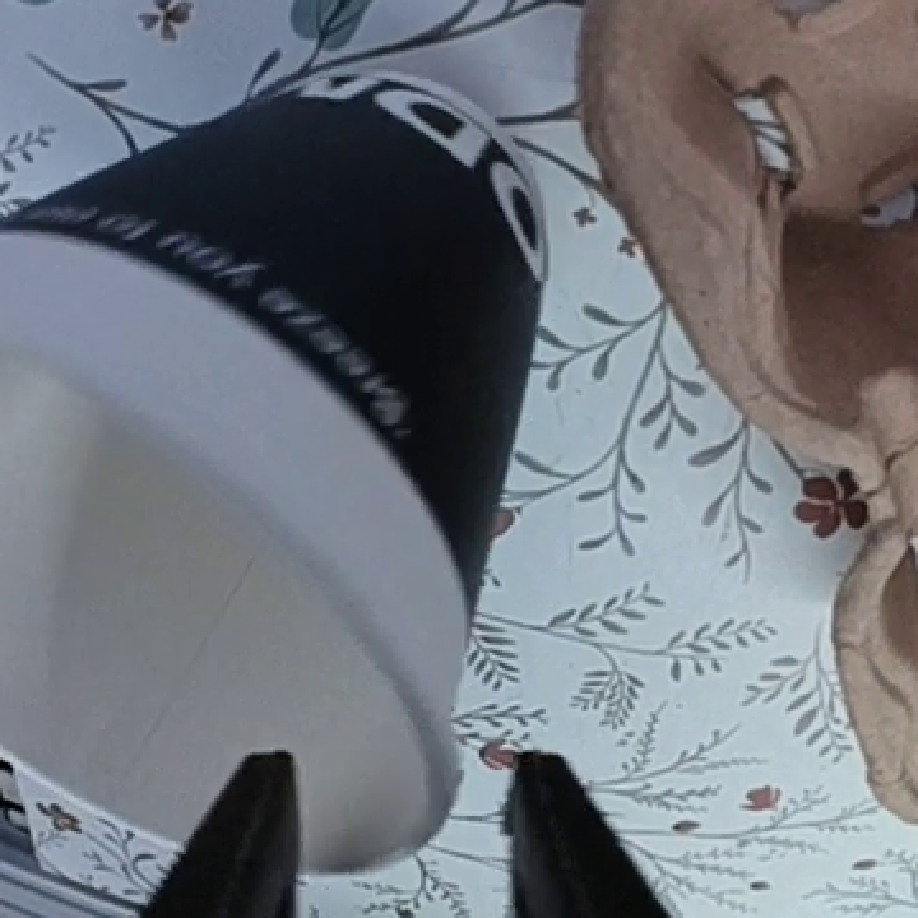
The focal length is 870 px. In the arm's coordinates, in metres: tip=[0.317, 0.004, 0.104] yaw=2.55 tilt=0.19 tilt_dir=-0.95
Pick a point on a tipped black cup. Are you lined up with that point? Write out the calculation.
Tipped black cup: pixel (286, 286)
Spot straight below the gripper: (493, 413)
Gap right in the image ≈ -0.015 m
Gap up in the image ≈ 0.056 m
Image right, in the arm's axes = (cos(yaw), sin(yaw)) = (cos(2.55), sin(2.55)) = (-0.830, 0.558)
Image up, in the arm's axes = (-sin(yaw), cos(yaw)) = (-0.558, -0.830)
Move = gap right × image right + gap up × image up = -0.015 × (-0.830, 0.558) + 0.056 × (-0.558, -0.830) = (-0.019, -0.055) m
New position = tip + move = (0.317, 0.004) + (-0.019, -0.055) = (0.298, -0.051) m
Distance to move = √((-0.019)² + (-0.055)²) = 0.058 m
Lined up (within 0.02 m)? 0.058 ≥ 0.02, so no
